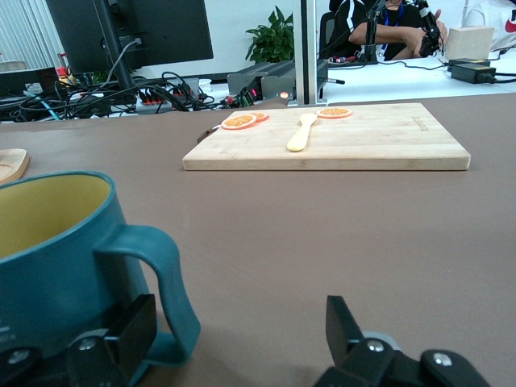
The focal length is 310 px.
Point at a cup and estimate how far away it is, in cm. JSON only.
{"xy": [72, 274], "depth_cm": 11.7}
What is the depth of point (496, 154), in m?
0.358
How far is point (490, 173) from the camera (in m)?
0.319
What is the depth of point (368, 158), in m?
0.347
